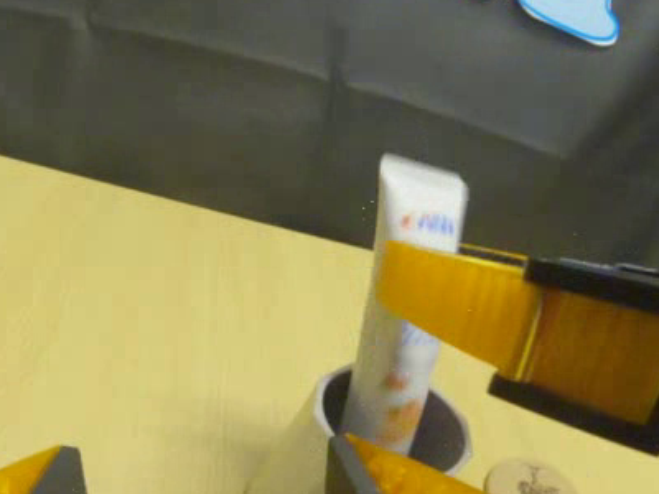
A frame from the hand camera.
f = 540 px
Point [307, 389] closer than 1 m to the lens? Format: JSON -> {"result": true}
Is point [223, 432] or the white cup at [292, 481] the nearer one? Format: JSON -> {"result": "white cup at [292, 481]"}
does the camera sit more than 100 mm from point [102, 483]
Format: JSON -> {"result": true}
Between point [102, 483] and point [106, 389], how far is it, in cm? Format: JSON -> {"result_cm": 8}
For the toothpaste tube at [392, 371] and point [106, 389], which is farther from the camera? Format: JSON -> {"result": "point [106, 389]"}
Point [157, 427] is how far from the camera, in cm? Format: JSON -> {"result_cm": 32}
